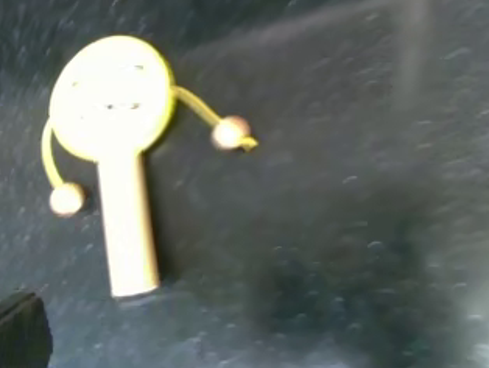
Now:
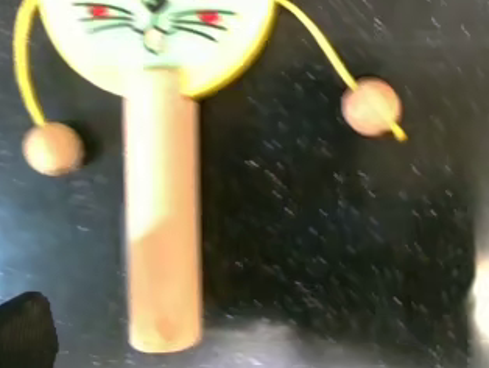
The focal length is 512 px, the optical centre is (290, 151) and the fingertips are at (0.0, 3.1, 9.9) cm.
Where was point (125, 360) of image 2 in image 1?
[122, 326]
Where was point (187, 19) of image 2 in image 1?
[124, 111]
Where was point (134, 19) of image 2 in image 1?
[97, 118]
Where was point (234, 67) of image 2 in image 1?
[156, 131]
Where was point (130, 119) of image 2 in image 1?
[100, 171]
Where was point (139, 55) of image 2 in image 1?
[101, 135]
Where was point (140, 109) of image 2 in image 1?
[105, 163]
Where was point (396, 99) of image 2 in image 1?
[242, 122]
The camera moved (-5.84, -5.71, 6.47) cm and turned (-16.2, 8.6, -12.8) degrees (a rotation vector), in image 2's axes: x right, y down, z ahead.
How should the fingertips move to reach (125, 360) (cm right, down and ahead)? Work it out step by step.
Match in image 1: (122, 326)
Lens distortion: small
With the camera's turn undone = (122, 326) rotated by (16.2, -8.6, 12.8) degrees = (22, 132)
Parallax in y = 132 − 360 = -228 px
Pixels from centre = 132 − 151 = -19 px
Depth = (focal length × move down − pixels from centre × move ahead) / parallax = (512 × (-5.71) − (-19) × 6.47) / (-228) = (-2923.52 − (-122.93)) / (-228) = -2800.59 / (-228) = 12.3 cm
Right of the camera = (x − centre x) × depth / focal length = (125 − 290) × 12.3 / 512 = -4.0 cm
Down from the camera = (y − centre y) × depth / focal length = (360 − 151) × 12.3 / 512 = 5.0 cm
Offset = (right, down, depth) − fingertips = (-4.0, 5.0, 12.3) − (0.0, 3.1, 9.9) = (-4.0, 1.9, 2.4) cm
Between the fingers? no
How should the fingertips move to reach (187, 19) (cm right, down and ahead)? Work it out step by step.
Match in image 1: (124, 111)
Lens distortion: small
With the camera's turn undone = (124, 111) rotated by (16.2, -8.6, 12.8) degrees = (50, -101)
Parallax in x = 50 − 187 = -137 px
Pixels from centre = 50 − 290 = -240 px
Depth = (focal length × move right − pixels from centre × move ahead) / parallax = (512 × (-5.84) − (-240) × 6.47) / (-137) = (-2990.08 − (-1552.8)) / (-137) = -1437.28 / (-137) = 10.5 cm
Right of the camera = (x − centre x) × depth / focal length = (187 − 290) × 10.5 / 512 = -2.1 cm
Down from the camera = (y − centre y) × depth / focal length = (19 − 151) × 10.5 / 512 = -2.7 cm
Offset = (right, down, depth) − fingertips = (-2.1, -2.7, 10.5) − (0.0, 3.1, 9.9) = (-2.1, -5.8, 0.6) cm
Between the fingers? no
